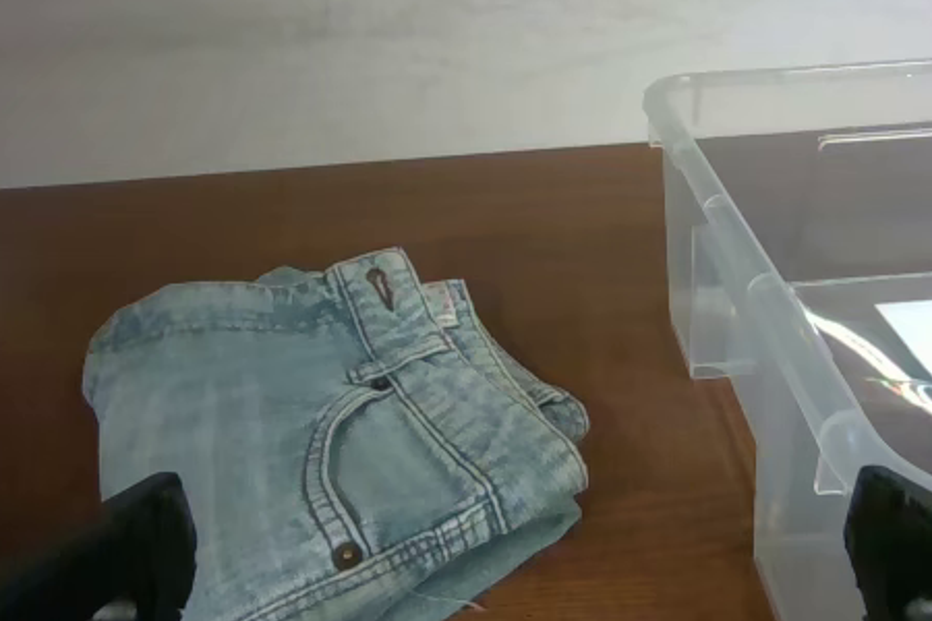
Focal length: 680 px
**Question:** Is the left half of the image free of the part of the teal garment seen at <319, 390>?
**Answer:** No.

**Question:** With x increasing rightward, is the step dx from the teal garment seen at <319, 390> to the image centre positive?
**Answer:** Yes.

